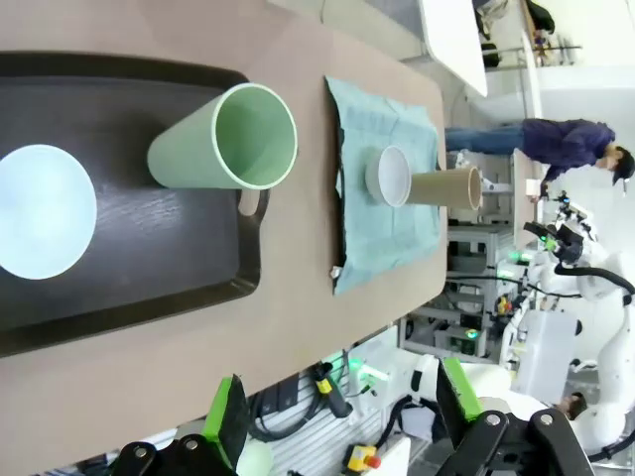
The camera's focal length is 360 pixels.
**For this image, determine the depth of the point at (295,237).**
58.5 centimeters.

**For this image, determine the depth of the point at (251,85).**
26.5 centimeters.

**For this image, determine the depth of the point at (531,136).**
192.0 centimeters.

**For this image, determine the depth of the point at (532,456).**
7.4 centimeters.

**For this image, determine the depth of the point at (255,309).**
53.7 centimeters.

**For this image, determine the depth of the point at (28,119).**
25.5 centimeters.

